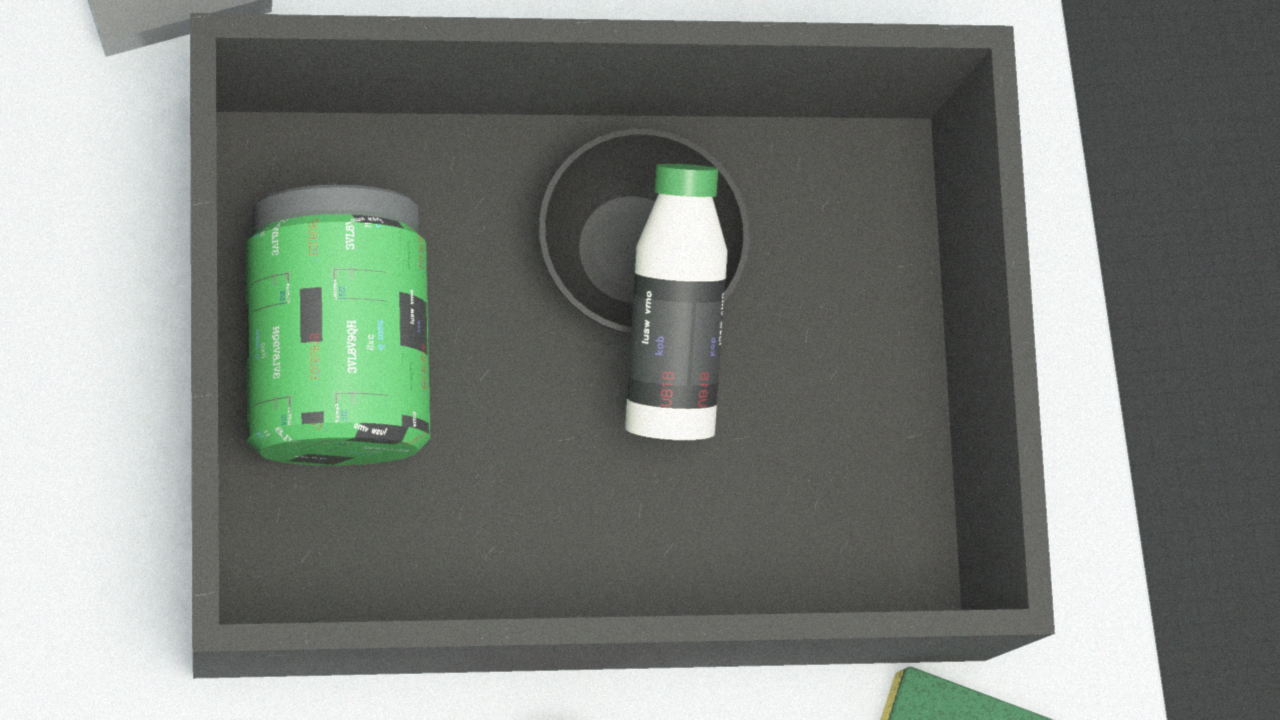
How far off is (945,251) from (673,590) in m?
0.229

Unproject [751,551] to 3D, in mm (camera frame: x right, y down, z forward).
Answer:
(57, 97, 1410)

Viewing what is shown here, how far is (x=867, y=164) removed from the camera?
1.464 meters

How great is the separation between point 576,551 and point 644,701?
82 mm

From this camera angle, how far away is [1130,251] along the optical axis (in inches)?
93.04

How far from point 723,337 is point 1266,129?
1111mm

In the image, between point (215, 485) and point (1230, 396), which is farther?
point (1230, 396)

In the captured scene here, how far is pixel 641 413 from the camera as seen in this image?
1.353m

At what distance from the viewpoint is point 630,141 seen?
1411 mm

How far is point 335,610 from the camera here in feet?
4.501

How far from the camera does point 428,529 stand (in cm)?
138.7

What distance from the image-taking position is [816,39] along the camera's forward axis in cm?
134.9

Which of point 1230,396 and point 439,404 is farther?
point 1230,396

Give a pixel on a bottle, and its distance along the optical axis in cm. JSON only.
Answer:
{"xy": [677, 309], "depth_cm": 133.9}

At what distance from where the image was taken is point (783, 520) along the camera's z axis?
141.6 centimetres

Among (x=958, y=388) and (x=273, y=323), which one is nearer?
(x=273, y=323)

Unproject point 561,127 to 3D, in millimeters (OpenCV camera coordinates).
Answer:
(-41, -121, 1443)

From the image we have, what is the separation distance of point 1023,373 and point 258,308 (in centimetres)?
36.8
